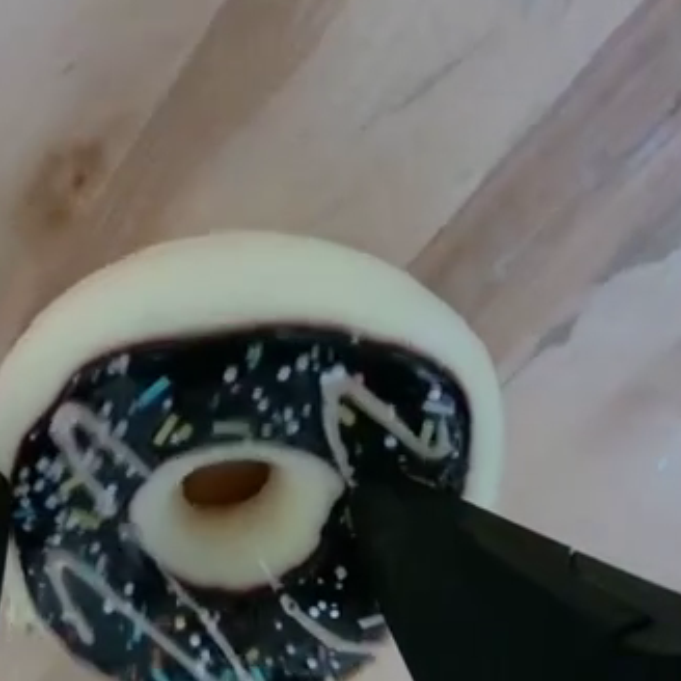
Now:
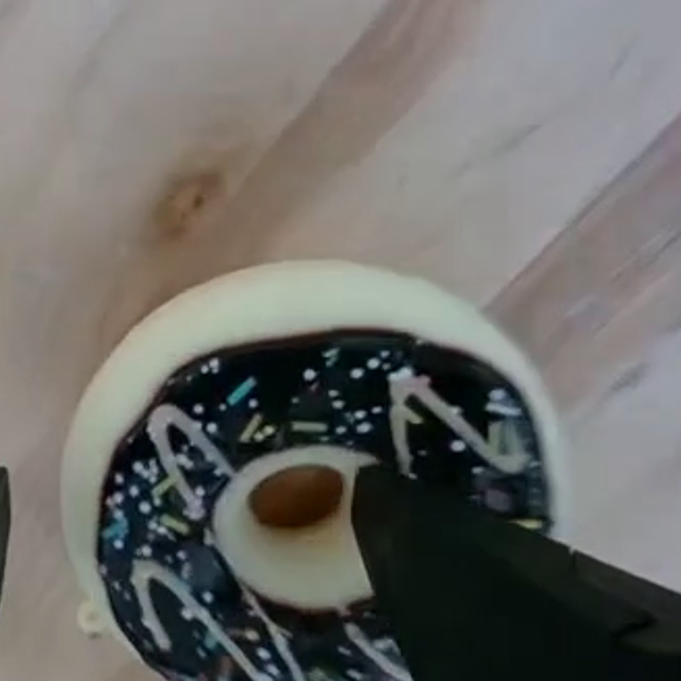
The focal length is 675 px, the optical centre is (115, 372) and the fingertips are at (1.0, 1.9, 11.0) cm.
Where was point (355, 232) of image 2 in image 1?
[258, 199]
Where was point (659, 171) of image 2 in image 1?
[583, 106]
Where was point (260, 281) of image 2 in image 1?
[171, 270]
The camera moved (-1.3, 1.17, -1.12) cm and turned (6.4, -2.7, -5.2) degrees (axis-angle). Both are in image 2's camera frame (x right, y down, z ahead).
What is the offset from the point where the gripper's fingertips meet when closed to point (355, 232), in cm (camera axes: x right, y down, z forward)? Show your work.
Same point in image 1: (258, 199)
Lens distortion: small
Corrected for the turn = (258, 199) rotated by (-6.4, 2.7, 5.2) degrees = (300, 291)
Disparity in y = 291 - 232 = 59 px
Pixels from centre = 291 - 372 = -81 px
Depth = (focal length * move down - pixels from centre * move ahead) / disparity = (675 * 1.17 - (-81) * (-1.12)) / 59 = (789.75 - 90.72) / 59 = 699.03 / 59 = 11.8 cm
Right of the camera = (x - centre x) * depth / focal length = (355 - 115) * 11.8 / 675 = 4.2 cm
Down from the camera = (y - centre y) * depth / focal length = (232 - 372) * 11.8 / 675 = -2.4 cm
From the fingertips = (right, down, depth) - fingertips = (4.2, -2.4, 11.8) - (1.0, 1.9, 11.0) = (3.2, -4.3, 0.8) cm
Would the fingertips close on that exact spot? no
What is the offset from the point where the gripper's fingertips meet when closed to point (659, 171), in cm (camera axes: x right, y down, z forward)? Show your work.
Same point in image 1: (583, 106)
Lens distortion: small
Corrected for the turn = (583, 106) rotated by (-6.4, 2.7, 5.2) degrees = (634, 226)
Disparity in y = 226 - 171 = 55 px
Pixels from centre = 226 - 372 = -146 px
Depth = (focal length * move down - pixels from centre * move ahead) / disparity = (675 * 1.17 - (-146) * (-1.12)) / 55 = (789.75 - 163.52) / 55 = 626.23 / 55 = 11.4 cm
Right of the camera ≈ 9.3 cm
Down from the camera ≈ -3.5 cm
From the fingertips = (right, down, depth) - fingertips = (9.3, -3.5, 11.4) - (1.0, 1.9, 11.0) = (8.3, -5.4, 0.4) cm
Would the fingertips close on that exact spot? no
